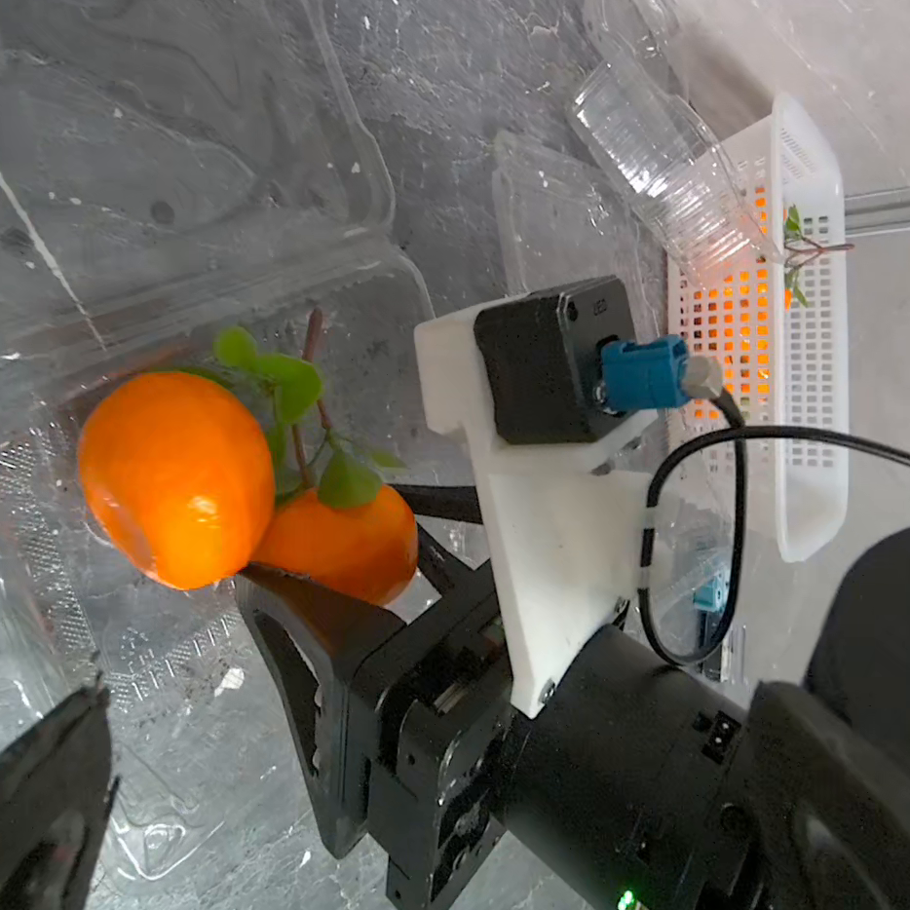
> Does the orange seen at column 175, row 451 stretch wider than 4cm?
Yes.
